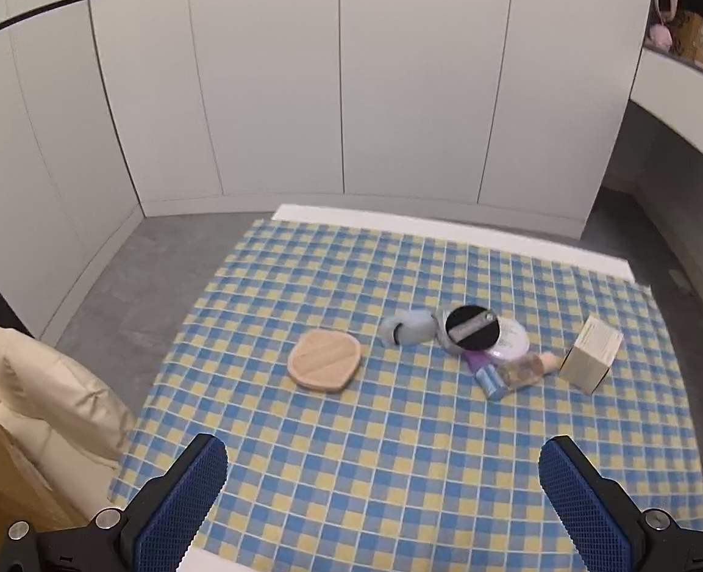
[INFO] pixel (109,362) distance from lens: 0.92 metres
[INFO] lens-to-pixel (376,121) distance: 1.10 metres
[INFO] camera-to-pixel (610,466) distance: 0.25 metres
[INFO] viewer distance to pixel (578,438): 0.28 metres
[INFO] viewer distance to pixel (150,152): 1.24 metres
